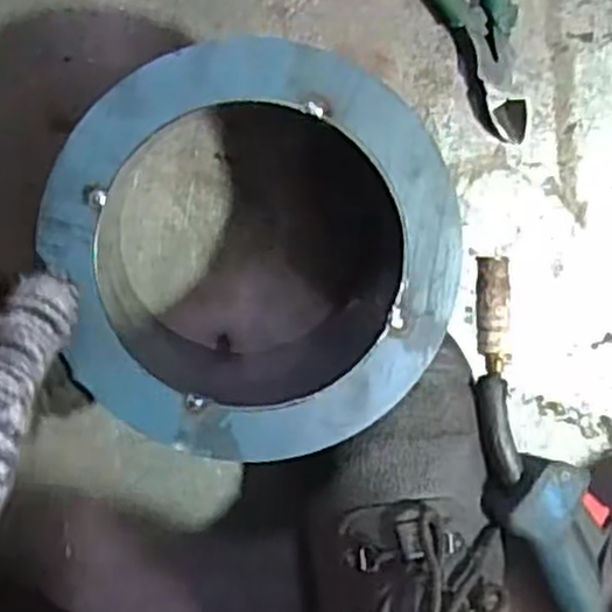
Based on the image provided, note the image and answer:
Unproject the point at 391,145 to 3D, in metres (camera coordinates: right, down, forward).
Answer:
(0.037, -0.071, 0.367)

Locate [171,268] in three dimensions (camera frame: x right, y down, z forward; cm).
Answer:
(-7.6, -2.1, 46.6)

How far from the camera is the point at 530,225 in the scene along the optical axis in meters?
0.49

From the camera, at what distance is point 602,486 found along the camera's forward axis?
51.8 centimetres

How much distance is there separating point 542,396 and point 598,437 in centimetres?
4.2

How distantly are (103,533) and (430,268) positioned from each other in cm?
25.6

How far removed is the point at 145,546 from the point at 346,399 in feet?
0.60

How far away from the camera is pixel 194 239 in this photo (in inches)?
18.28

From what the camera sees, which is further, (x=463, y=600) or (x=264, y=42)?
(x=463, y=600)

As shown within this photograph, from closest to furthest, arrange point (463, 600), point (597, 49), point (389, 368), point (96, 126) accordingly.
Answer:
point (96, 126) < point (389, 368) < point (463, 600) < point (597, 49)

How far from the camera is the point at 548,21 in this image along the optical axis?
0.47m

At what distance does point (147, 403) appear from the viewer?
376 mm

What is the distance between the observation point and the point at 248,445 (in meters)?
0.39

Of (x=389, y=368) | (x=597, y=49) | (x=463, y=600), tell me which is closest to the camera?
(x=389, y=368)

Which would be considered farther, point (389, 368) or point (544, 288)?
point (544, 288)

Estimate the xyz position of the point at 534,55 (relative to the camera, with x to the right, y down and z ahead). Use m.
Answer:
(0.127, -0.140, 0.467)

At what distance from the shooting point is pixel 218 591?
0.51 metres

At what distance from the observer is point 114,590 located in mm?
500

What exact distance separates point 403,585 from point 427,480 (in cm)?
5.1

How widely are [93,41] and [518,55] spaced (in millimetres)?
234

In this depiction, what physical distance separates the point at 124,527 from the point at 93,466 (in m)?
0.04

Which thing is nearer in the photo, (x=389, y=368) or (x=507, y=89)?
(x=389, y=368)

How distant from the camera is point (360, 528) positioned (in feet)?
1.42
